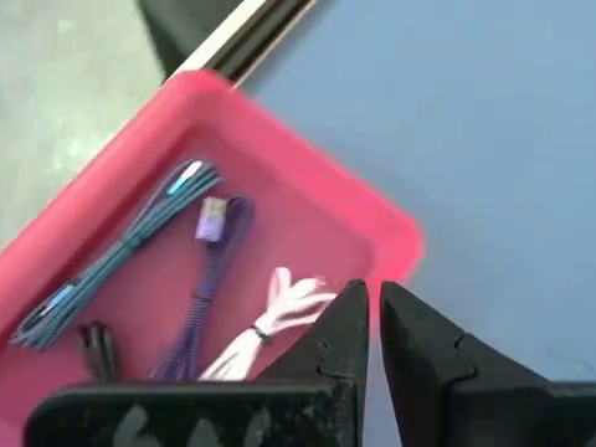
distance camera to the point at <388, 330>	8.7 cm
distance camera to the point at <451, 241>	31.6 cm
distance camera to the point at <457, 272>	31.0 cm
